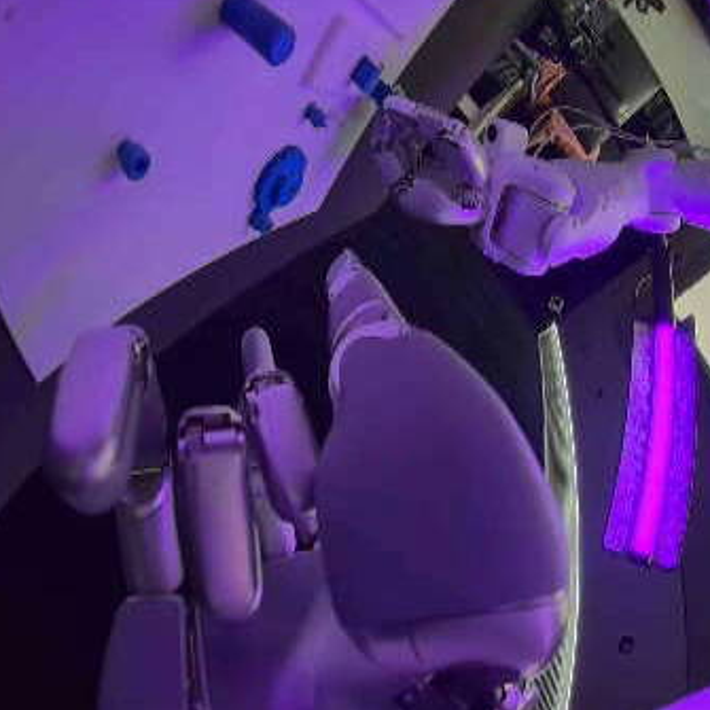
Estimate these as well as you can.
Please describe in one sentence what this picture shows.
Under purple lighting, a robotic hand is seen close up in the foreground, while a second robotic hand reaches towards a white surface holding several small blue parts.
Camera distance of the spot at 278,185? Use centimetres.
24.5
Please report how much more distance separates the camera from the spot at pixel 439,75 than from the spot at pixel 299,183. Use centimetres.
9.9
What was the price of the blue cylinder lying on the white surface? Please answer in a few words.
The photo cannot show that.
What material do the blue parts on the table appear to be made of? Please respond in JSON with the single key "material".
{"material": "plastic"}
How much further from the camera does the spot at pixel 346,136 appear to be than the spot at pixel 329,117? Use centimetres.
6.2
